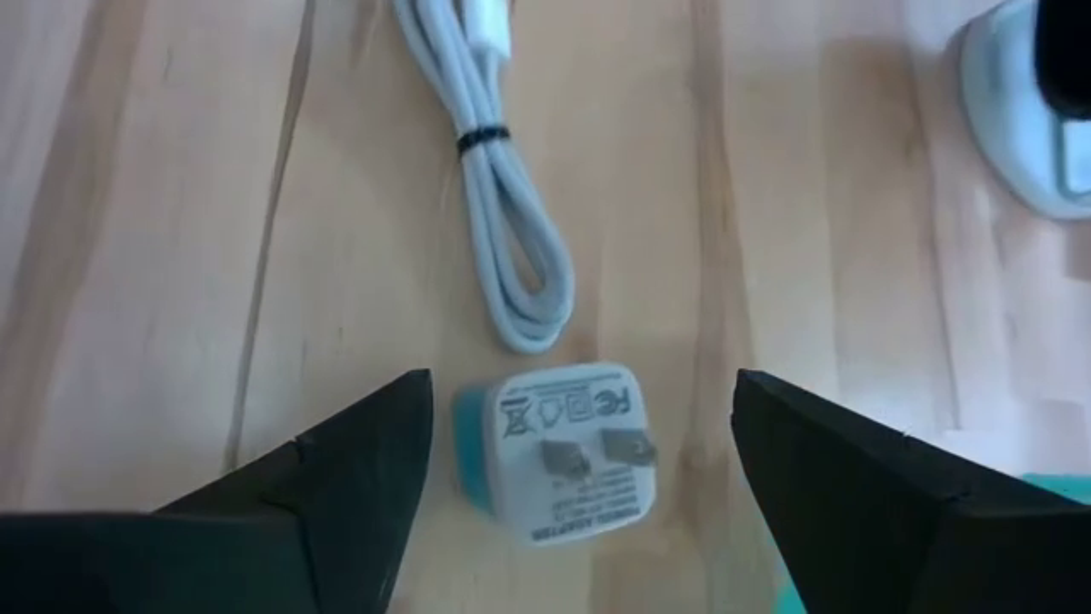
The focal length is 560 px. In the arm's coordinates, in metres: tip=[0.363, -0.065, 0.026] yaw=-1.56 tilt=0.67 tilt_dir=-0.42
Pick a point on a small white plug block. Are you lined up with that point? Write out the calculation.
Small white plug block: pixel (558, 447)
Spot straight below the gripper: (591, 401)
Offset right in the picture ≈ -0.006 m
Offset up in the picture ≈ -0.009 m
Picture right, in the arm's axes = (cos(yaw), sin(yaw)) = (cos(-1.56), sin(-1.56)) = (0.011, -1.000)
Picture up, in the arm's axes = (-sin(yaw), cos(yaw)) = (1.000, 0.011)
Move = offset right × picture right + offset up × picture up = -0.006 × (0.011, -1.000) + (-0.009) × (1.000, 0.011) = (-0.009, 0.006) m
Goal = tip + move = (0.363, -0.065) + (-0.009, 0.006) = (0.354, -0.059) m
Distance to move = √((-0.009)² + 0.006²) = 0.011 m
Lined up (within 0.02 m)? 0.011 < 0.02, so yes
